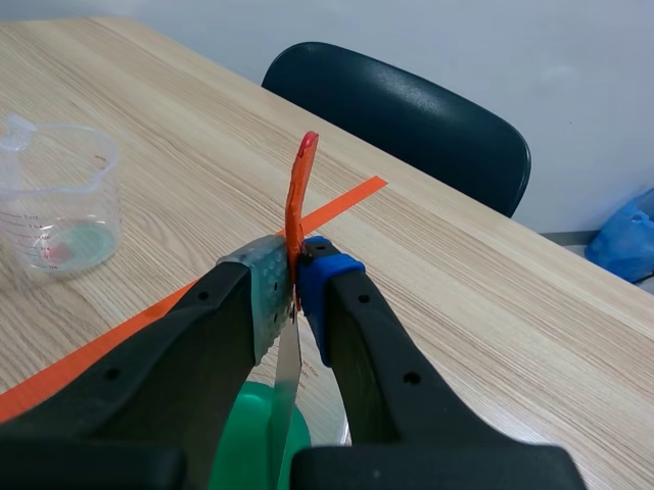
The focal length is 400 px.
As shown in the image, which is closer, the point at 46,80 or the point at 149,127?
the point at 149,127

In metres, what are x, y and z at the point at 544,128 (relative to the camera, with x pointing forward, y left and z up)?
(1.202, -0.639, 0.348)

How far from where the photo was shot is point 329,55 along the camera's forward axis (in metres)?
0.609

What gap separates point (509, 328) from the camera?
34.7 centimetres

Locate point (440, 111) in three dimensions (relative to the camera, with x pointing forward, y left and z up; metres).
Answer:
(0.547, -0.147, 0.180)

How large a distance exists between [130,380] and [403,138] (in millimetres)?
552

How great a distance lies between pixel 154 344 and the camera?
70 mm

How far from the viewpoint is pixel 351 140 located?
1.812 ft

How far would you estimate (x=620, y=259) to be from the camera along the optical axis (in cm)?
150.9

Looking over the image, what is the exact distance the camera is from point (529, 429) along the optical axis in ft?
0.915

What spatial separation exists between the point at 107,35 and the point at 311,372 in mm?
713

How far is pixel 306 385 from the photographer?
0.887ft

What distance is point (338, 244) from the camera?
38.8cm

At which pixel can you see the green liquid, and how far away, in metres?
[252, 445], 0.224 metres

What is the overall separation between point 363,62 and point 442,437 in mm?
618

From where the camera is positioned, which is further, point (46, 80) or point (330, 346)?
point (46, 80)

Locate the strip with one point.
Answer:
(287, 383)

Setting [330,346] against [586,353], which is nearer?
[330,346]

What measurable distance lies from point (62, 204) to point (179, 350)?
238 millimetres
